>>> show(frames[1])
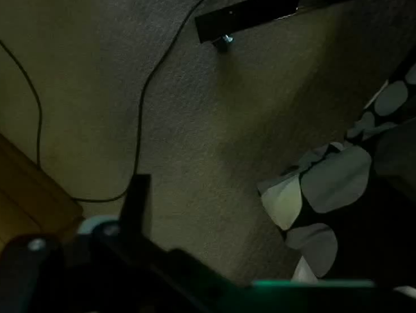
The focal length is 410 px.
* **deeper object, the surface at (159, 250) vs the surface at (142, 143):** surface at (142, 143)
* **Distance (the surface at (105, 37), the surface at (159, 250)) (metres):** 1.32
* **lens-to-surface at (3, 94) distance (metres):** 1.39
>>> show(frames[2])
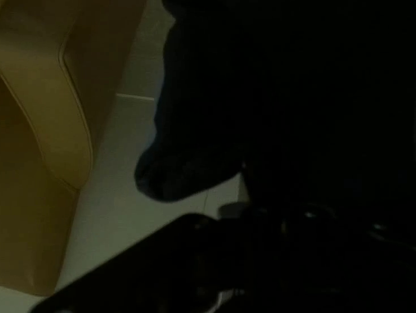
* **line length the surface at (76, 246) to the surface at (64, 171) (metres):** 0.28
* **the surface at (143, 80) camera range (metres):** 1.41
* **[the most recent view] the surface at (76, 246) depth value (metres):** 1.22
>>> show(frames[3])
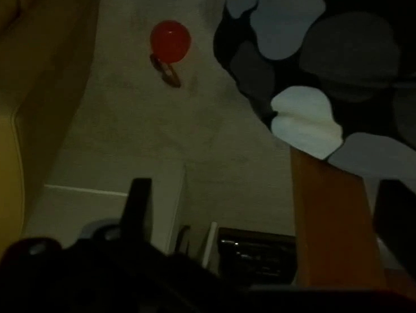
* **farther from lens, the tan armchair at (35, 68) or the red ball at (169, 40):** red ball
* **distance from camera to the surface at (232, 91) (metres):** 1.30
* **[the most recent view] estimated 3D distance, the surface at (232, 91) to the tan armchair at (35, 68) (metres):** 0.68
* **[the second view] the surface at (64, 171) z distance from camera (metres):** 1.05
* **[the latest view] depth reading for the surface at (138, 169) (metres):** 1.53
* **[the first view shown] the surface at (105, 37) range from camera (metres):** 1.31
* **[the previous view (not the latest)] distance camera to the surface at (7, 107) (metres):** 1.14
